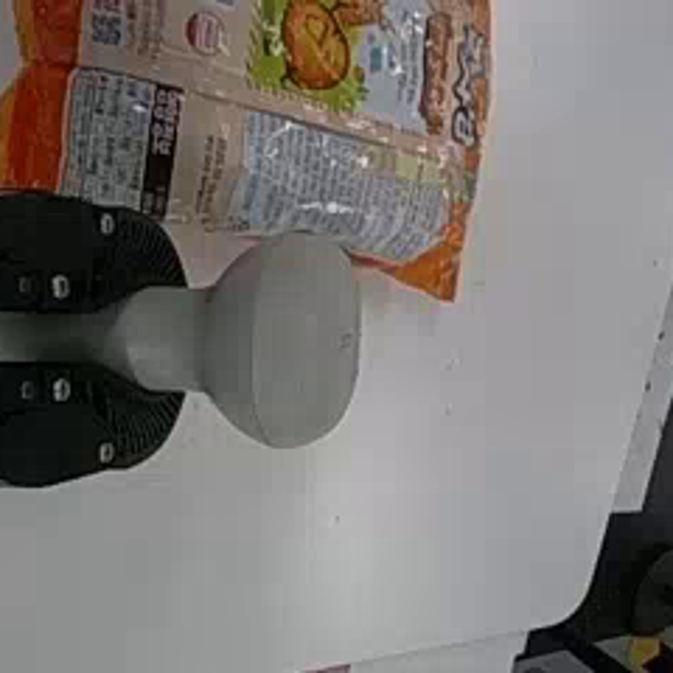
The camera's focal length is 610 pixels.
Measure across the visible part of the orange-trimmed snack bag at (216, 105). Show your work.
True size ≈ 20.9 cm
Edges: (22, 70), (478, 152)
Size in the image = √((478 − 22)² + (152 − 70)²) = 463 px
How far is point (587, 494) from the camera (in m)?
0.515
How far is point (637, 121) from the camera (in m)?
0.455
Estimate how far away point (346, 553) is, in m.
0.393
